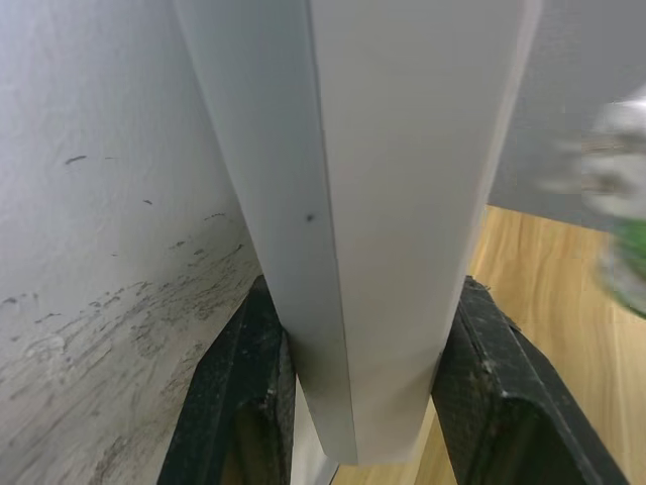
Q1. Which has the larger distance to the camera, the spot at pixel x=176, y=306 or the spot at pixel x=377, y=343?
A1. I think the spot at pixel x=176, y=306.

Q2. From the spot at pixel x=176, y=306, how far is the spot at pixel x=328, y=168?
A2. About 5.8 cm, straight-line.

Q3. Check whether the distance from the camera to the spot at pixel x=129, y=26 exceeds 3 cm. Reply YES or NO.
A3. YES.

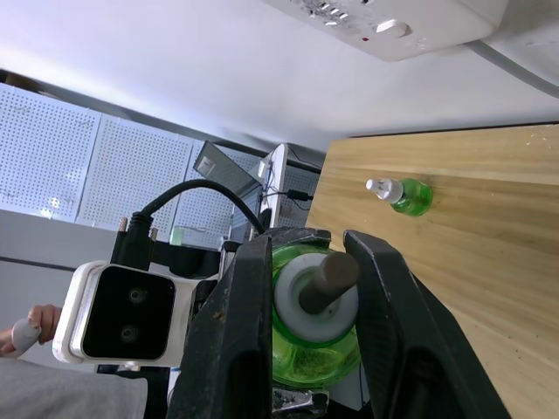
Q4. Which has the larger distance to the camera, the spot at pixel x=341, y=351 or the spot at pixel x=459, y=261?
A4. I think the spot at pixel x=459, y=261.

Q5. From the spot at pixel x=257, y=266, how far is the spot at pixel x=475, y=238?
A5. About 33.1 cm, straight-line.

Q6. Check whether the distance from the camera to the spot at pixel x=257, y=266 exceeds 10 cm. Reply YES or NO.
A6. NO.

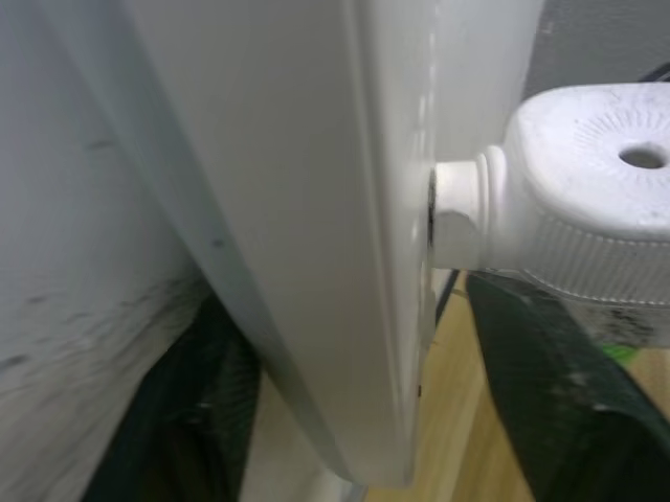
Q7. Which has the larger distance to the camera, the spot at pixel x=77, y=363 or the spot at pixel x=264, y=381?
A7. I think the spot at pixel x=264, y=381.

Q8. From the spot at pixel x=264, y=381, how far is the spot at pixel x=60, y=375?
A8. About 3.7 cm, straight-line.

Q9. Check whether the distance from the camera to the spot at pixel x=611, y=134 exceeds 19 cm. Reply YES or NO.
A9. NO.

